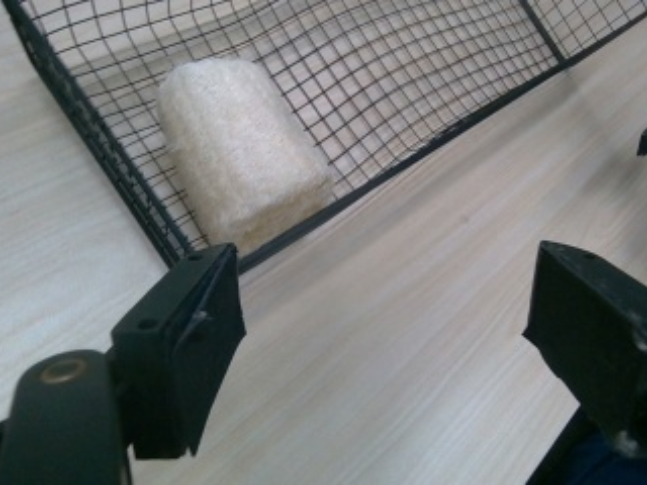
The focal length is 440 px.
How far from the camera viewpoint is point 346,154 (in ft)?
0.906

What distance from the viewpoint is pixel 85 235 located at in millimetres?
215

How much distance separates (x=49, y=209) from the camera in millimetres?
213

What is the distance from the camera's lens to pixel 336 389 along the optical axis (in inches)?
9.45

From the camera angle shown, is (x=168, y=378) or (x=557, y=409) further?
(x=557, y=409)

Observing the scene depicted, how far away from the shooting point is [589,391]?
0.077 m

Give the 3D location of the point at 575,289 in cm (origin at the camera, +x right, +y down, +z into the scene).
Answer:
(4.8, 0.9, 8.0)

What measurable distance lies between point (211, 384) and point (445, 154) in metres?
0.260

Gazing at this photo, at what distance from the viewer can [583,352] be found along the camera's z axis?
3.08 inches

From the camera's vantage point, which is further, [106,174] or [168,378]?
[106,174]

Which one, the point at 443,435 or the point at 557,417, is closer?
the point at 443,435

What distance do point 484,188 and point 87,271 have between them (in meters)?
0.251

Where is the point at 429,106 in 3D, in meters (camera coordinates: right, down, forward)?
(0.076, -0.097, 0.309)

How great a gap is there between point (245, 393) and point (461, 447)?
0.134 meters

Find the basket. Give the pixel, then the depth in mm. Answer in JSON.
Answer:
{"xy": [441, 91], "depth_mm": 315}

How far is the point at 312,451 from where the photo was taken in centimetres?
22.8

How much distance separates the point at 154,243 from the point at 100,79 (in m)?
0.093

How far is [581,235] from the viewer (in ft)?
1.087

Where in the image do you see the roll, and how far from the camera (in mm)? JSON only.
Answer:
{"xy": [241, 166], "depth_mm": 182}
